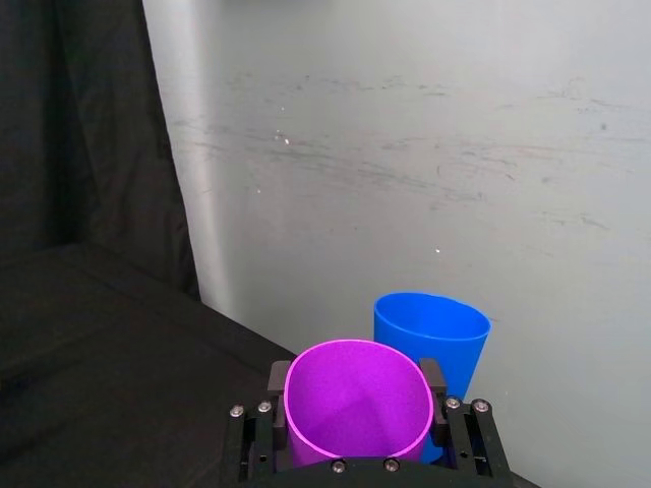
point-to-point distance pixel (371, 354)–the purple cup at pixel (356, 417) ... 31 mm.
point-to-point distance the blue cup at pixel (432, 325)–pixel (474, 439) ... 135 mm.
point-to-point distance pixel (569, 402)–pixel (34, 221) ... 937 mm.
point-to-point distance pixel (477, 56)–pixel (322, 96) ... 261 mm.
